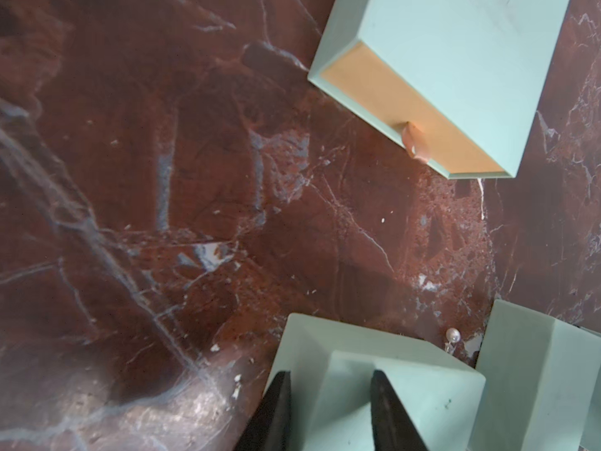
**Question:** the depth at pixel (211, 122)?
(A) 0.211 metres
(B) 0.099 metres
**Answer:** (B)

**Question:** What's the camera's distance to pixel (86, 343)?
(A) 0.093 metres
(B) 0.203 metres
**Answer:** (A)

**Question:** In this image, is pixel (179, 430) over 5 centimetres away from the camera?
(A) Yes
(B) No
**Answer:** (A)

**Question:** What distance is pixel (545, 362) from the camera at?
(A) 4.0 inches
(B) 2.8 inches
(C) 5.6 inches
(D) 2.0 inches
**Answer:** (C)

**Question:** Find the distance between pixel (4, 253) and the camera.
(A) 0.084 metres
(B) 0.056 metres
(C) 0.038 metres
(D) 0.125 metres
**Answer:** (A)

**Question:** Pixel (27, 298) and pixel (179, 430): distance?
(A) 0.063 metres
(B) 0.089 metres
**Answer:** (A)

